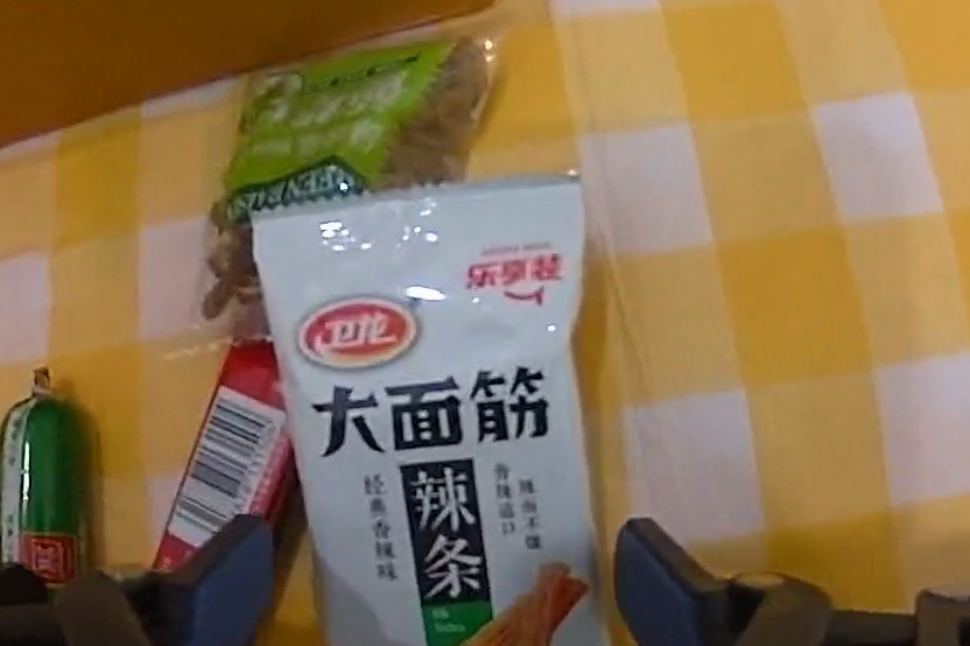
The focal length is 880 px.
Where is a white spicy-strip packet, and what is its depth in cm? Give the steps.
Pixel: (422, 315)
Endpoints: (304, 497), (587, 473)
Apparent size = √((587 − 304)² + (497 − 473)²) = 284 px
True size ≈ 5.3 cm
Distance from the camera = focal length × true size / apparent size = 880 × 5.3 / 284 = 16.4 cm
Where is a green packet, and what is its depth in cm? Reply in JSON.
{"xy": [357, 120], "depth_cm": 17.3}
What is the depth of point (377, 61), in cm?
19.1
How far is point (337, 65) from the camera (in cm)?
20.0
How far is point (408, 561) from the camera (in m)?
0.160
